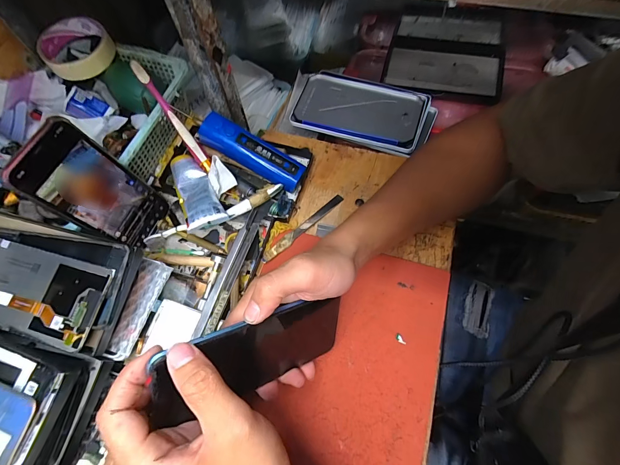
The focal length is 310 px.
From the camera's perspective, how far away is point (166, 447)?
181 millimetres

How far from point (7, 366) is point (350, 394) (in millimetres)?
289

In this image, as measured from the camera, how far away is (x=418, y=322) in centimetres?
32.5

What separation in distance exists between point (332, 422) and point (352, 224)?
18.7 centimetres

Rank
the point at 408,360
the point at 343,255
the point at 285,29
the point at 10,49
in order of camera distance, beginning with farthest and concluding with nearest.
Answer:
1. the point at 285,29
2. the point at 10,49
3. the point at 408,360
4. the point at 343,255

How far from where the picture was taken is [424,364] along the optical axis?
0.31m

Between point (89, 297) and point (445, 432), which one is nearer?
point (89, 297)

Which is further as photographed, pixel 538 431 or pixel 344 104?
pixel 344 104

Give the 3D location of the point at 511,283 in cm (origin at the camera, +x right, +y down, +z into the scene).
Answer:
(55.9, 14.0, 86.6)

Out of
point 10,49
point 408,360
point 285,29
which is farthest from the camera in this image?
point 285,29

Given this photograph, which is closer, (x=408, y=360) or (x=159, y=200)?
(x=408, y=360)

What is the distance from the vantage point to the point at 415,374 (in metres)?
0.30

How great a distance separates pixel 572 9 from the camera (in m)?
0.23

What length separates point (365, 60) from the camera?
523 mm

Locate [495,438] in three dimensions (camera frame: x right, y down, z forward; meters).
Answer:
(0.190, 0.212, 0.320)

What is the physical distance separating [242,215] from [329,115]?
20.4 centimetres

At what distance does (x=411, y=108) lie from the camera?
44.8 cm

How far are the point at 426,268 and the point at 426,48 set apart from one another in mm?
381

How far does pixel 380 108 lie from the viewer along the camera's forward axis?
0.45 meters

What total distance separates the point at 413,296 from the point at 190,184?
0.29m

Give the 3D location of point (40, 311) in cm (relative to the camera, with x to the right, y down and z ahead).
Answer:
(-23.3, 6.8, 26.9)

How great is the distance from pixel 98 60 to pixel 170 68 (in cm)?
8.5

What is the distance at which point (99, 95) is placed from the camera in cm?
43.4
